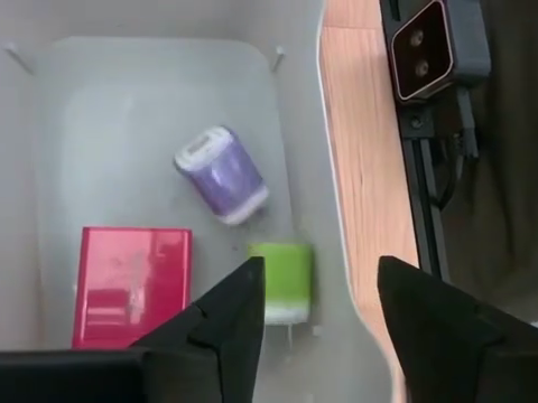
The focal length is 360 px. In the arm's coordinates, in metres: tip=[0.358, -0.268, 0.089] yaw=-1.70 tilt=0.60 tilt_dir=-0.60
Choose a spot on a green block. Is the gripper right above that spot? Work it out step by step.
Green block: pixel (284, 278)
Spot straight below the gripper: (270, 269)
Gap right in the picture ≈ 0.007 m
Gap up in the picture ≈ -0.004 m
Picture right, in the arm's axes = (cos(yaw), sin(yaw)) = (cos(-1.70), sin(-1.70)) = (-0.129, -0.992)
Picture up, in the arm's axes = (-sin(yaw), cos(yaw)) = (0.992, -0.129)
Move = gap right * picture right + gap up * picture up = 0.007 * (-0.129, -0.992) + (-0.004) * (0.992, -0.129) = (-0.005, -0.006) m
Target = tip + move = (0.358, -0.268) + (-0.005, -0.006) = (0.353, -0.274) m
Distance to move = sqrt((-0.005)^2 + (-0.006)^2) = 0.008 m
Lined up (within 0.02 m)? 0.008 < 0.02, so yes
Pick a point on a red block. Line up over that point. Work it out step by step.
Red block: pixel (135, 284)
Spot straight below the gripper: (270, 269)
Gap right in the picture ≈ -0.058 m
Gap up in the picture ≈ -0.006 m
Picture right, in the arm's axes = (cos(yaw), sin(yaw)) = (cos(-1.70), sin(-1.70)) = (-0.129, -0.992)
Picture up, in the arm's axes = (-sin(yaw), cos(yaw)) = (0.992, -0.129)
Move = gap right * picture right + gap up * picture up = -0.058 * (-0.129, -0.992) + (-0.006) * (0.992, -0.129) = (0.002, 0.058) m
Target = tip + move = (0.358, -0.268) + (0.002, 0.058) = (0.360, -0.210) m
Distance to move = sqrt(0.002^2 + 0.058^2) = 0.058 m
Lined up before moving (within 0.02 m)? 0.058 >= 0.02, so no
